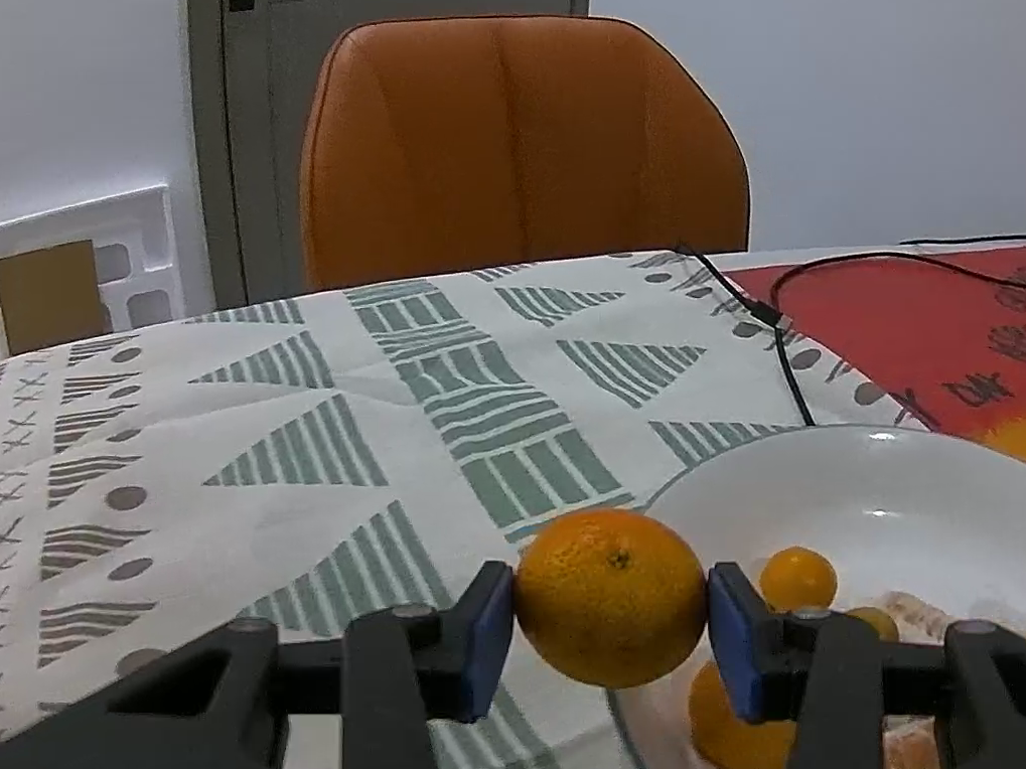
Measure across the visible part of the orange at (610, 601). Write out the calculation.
True size ≈ 3.7 cm
Edge pixels: (610, 509), (610, 687)
Size in the image = 687 − 509 = 178 px
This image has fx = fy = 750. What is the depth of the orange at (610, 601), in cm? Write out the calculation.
Distance from the camera = focal length × true size ÷ size in the image = 750 × 3.7 ÷ 178 = 15.6 cm
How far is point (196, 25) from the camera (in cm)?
118.7
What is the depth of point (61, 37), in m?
1.049
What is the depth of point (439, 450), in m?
0.308
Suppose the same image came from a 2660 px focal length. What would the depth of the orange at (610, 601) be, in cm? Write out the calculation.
Distance from the camera = focal length × true size ÷ size in the image = 2660 × 3.7 ÷ 178 = 55.3 cm
